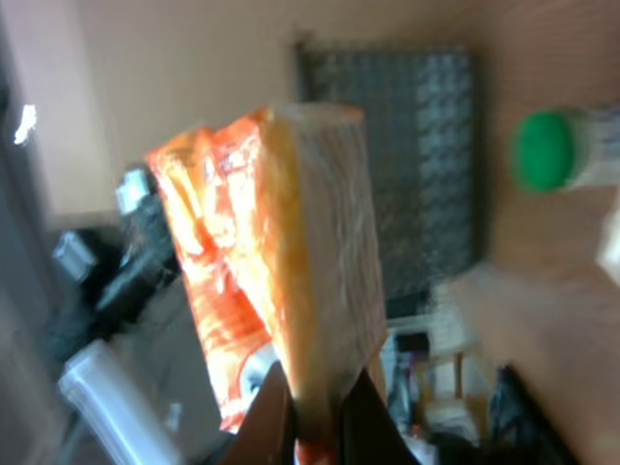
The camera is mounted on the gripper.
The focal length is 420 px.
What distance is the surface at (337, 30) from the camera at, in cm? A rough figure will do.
94 cm
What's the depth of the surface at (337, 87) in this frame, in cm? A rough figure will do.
54 cm
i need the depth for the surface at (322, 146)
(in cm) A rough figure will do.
8 cm
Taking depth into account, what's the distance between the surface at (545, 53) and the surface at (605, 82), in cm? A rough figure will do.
10 cm
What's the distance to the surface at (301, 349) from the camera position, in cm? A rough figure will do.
7 cm
